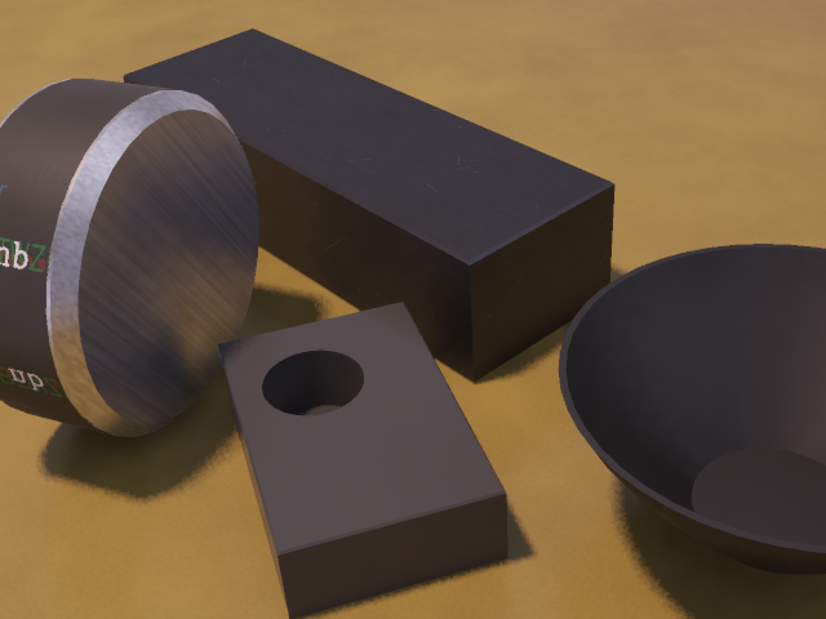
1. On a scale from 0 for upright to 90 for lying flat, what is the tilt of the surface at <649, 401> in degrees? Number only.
39
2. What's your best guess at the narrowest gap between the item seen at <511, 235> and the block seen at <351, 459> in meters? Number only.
0.006
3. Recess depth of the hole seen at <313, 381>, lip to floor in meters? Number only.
0.018
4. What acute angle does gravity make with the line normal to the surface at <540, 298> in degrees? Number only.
90
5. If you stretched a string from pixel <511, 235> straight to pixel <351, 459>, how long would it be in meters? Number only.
0.074
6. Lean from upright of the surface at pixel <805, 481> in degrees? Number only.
90
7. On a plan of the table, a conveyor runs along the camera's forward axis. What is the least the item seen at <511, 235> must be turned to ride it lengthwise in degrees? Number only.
39
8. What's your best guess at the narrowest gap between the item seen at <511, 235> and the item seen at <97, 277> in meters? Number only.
0.018
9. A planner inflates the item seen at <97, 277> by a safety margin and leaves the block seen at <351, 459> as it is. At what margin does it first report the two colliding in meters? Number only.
0.006
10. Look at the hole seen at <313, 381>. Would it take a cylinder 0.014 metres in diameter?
Yes.
